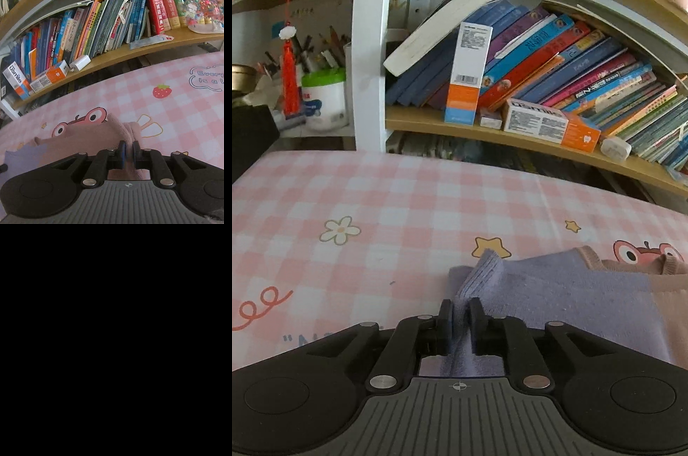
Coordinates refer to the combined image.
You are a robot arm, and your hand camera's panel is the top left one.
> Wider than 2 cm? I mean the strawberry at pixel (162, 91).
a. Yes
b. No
a. Yes
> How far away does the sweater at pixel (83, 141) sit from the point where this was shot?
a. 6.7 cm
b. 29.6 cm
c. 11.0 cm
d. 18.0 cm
d. 18.0 cm
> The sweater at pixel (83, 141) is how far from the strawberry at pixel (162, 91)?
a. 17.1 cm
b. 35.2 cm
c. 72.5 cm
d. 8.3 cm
a. 17.1 cm
